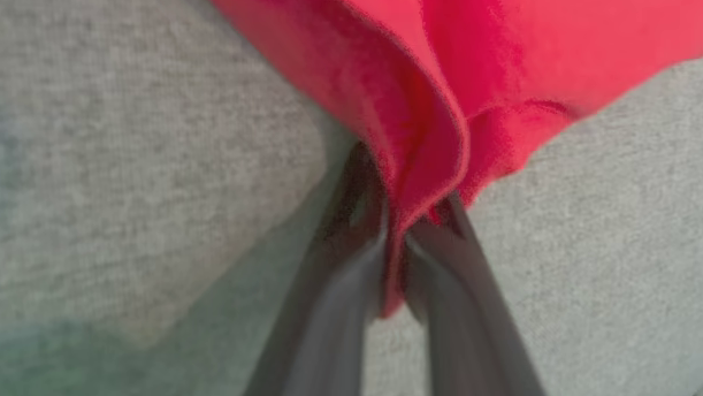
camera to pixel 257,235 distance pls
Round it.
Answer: 8 cm.
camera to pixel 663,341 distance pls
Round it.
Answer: 18 cm.
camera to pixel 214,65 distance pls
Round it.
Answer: 8 cm.
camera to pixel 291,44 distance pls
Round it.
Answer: 8 cm.
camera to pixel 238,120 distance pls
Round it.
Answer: 8 cm.
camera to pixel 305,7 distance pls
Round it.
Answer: 8 cm.
